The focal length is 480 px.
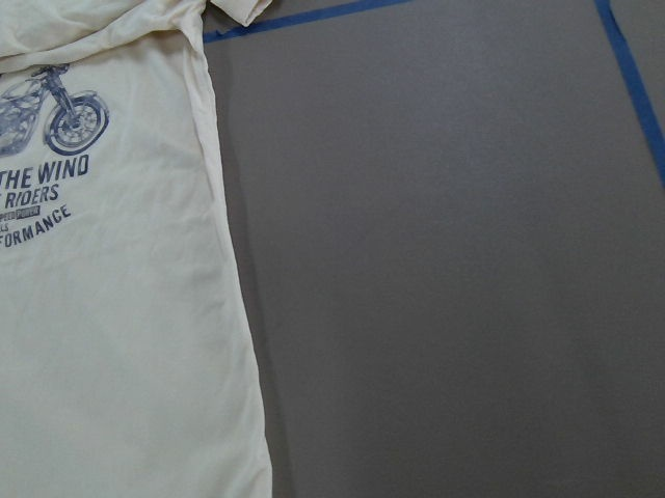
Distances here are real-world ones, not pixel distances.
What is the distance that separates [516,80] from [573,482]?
0.232 m

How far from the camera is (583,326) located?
25.0 cm

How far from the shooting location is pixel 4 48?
0.375 m

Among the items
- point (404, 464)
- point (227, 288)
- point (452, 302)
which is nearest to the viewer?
point (404, 464)

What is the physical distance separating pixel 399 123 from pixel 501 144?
64 mm

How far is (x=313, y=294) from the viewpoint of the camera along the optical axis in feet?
0.922

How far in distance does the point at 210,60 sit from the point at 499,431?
311 mm

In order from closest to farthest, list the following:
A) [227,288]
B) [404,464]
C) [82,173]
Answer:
[404,464], [227,288], [82,173]

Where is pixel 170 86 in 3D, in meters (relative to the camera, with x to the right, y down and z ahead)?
(-0.117, -0.115, 0.344)

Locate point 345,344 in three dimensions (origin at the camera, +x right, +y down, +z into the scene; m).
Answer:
(0.006, 0.055, 0.268)

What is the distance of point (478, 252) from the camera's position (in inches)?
10.73

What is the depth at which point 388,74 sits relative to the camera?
32.4 cm

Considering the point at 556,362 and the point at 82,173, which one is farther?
the point at 82,173

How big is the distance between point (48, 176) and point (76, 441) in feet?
0.601

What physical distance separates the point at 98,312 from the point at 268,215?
12.1cm

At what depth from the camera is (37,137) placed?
13.95 inches

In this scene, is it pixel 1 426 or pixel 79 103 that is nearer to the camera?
pixel 1 426

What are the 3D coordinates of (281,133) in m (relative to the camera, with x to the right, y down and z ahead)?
(-0.035, -0.077, 0.323)

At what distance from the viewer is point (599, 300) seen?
0.253m

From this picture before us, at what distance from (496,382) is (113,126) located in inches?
11.86

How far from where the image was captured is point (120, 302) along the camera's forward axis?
29.8 cm

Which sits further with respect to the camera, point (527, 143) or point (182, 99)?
point (182, 99)

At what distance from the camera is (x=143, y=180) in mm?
325
